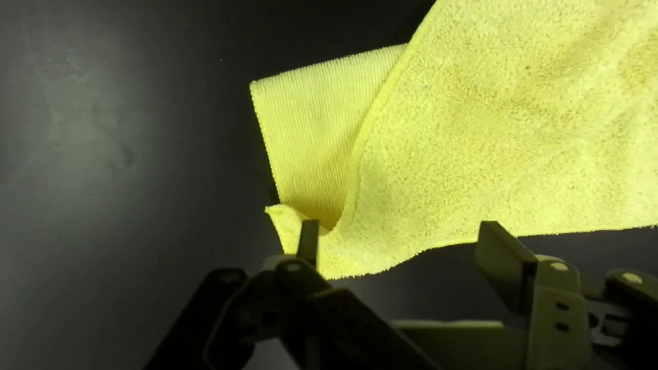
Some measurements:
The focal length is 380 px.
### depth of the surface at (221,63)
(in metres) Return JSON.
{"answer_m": 0.21}

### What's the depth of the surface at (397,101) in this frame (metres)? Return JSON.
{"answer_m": 0.21}

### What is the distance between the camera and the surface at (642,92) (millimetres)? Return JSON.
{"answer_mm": 199}

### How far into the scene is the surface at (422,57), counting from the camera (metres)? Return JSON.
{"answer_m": 0.20}

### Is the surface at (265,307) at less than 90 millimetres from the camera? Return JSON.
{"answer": false}

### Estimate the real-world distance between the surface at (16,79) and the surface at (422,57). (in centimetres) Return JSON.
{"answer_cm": 23}

